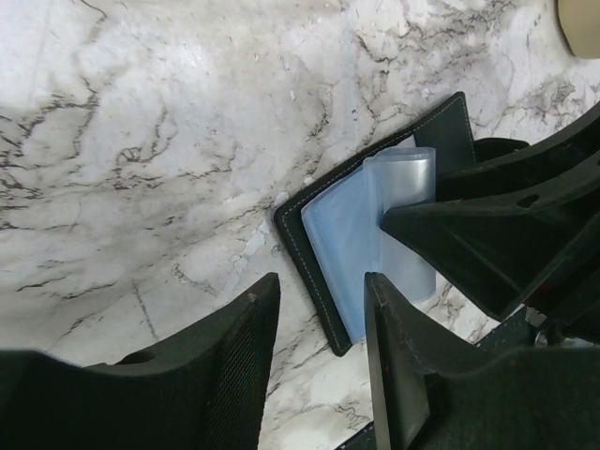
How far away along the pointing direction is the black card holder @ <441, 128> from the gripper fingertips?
0.129 m.
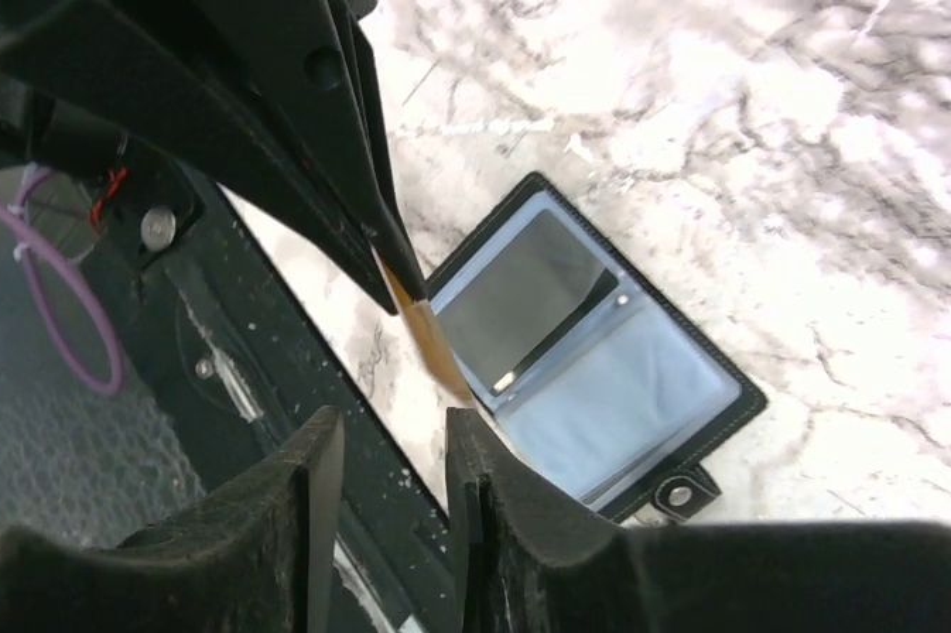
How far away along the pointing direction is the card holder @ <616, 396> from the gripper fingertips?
0.082 m.
